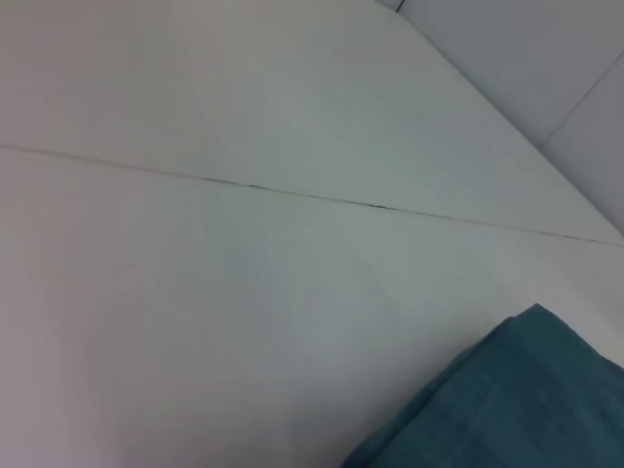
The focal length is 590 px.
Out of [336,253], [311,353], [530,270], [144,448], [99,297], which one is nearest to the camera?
[144,448]

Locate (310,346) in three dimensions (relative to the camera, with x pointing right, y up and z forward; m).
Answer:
(0.002, -0.052, 0.283)

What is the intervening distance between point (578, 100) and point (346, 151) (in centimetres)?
50.0

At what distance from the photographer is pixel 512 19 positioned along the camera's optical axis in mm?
909

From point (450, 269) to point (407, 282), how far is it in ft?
0.20

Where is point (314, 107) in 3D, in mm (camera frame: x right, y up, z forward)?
(8, 114, 519)

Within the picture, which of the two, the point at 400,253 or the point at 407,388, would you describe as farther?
the point at 400,253

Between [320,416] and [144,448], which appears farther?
[320,416]

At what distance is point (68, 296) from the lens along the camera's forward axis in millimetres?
231

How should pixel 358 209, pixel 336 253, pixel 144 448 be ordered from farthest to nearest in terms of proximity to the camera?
pixel 358 209 > pixel 336 253 > pixel 144 448

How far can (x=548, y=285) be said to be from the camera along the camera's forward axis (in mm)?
507

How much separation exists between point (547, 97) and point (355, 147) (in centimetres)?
49.1

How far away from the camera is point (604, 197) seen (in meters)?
0.80

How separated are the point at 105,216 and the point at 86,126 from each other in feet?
0.24

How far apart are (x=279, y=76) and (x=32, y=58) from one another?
232mm

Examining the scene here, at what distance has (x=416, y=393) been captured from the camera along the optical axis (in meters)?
0.30

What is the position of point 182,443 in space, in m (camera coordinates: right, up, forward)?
(-0.043, -0.072, 0.210)

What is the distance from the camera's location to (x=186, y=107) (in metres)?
0.40

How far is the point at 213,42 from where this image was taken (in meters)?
0.51

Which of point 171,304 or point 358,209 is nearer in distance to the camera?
point 171,304

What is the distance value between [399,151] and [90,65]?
0.28 meters

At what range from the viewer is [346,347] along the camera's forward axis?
0.974 feet

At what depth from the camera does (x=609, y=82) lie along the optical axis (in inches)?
31.42
